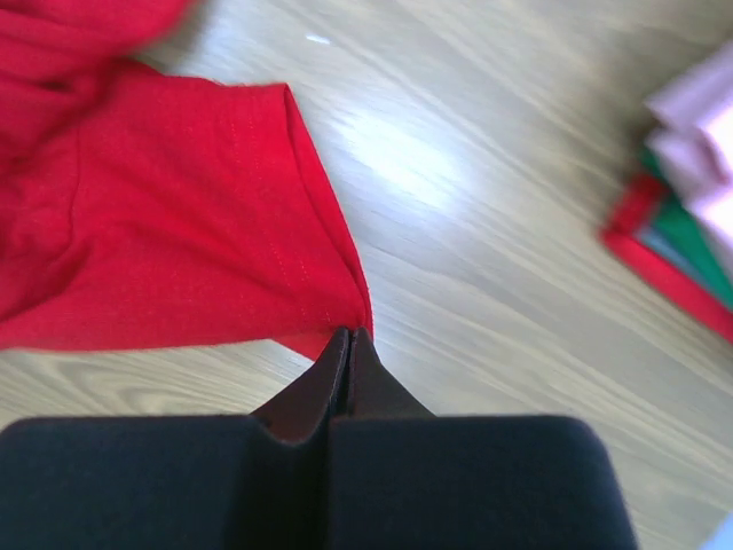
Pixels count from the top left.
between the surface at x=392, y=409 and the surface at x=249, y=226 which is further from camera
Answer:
surface at x=249, y=226
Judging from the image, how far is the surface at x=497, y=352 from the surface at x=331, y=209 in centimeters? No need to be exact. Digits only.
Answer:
13
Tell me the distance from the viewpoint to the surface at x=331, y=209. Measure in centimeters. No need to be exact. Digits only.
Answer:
20
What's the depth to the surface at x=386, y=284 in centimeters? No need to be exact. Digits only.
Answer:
23
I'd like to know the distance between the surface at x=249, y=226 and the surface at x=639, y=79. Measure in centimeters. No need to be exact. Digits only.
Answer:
20
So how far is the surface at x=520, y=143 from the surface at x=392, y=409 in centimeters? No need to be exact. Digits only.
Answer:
18
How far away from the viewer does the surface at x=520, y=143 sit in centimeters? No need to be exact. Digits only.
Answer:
22
